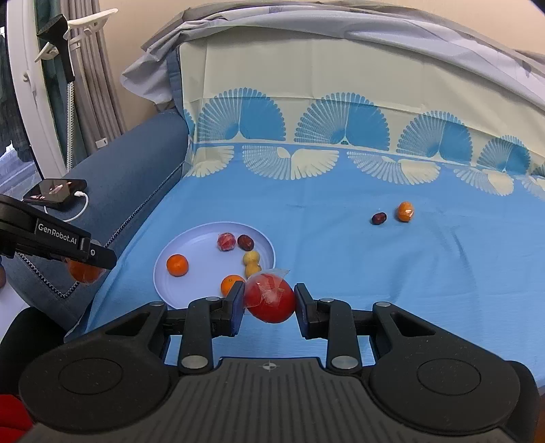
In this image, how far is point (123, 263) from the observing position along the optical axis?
0.417m

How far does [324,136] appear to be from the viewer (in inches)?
26.93

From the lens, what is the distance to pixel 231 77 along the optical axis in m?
0.637

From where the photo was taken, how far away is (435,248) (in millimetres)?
393

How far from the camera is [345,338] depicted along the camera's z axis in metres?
0.069

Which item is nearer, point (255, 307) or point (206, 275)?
point (255, 307)

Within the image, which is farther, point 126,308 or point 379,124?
point 379,124

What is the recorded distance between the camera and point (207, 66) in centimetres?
62.9

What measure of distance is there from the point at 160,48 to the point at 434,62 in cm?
82.4

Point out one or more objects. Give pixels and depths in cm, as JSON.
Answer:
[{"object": "wrapped small mandarin", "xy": [405, 211], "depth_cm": 44.9}, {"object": "loose date", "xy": [378, 218], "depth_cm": 45.3}, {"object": "wrapped red apple", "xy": [271, 300], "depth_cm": 12.5}]

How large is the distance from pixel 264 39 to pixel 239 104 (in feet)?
0.698

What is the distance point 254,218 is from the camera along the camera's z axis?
514 mm

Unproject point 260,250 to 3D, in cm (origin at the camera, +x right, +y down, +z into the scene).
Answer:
(-1.7, 3.7, 42.4)

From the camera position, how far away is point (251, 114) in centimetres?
68.1

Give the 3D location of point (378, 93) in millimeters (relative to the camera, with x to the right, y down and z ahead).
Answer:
(298, -376, 594)

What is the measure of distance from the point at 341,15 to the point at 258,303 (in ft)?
2.395

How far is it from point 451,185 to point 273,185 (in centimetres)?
47.1

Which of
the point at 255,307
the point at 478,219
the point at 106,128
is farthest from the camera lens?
the point at 106,128
